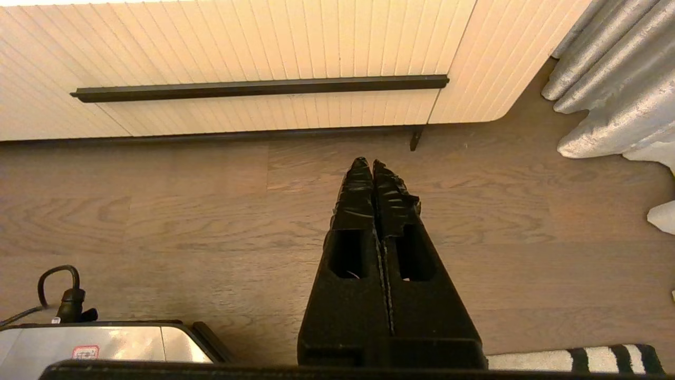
### From the camera's point of view, is the spot at pixel column 174, row 54 or the spot at pixel column 462, row 166 farther away?
the spot at pixel column 462, row 166

### Give the depth of the spot at pixel column 144, row 50 relative to the camera. Measure in cm.
about 47.1 cm

### distance camera the spot at pixel column 500, row 290
Measure in cm.
about 66.0 cm

### camera to the spot at pixel column 242, row 225 distance pls
Measure in cm.
about 73.6 cm

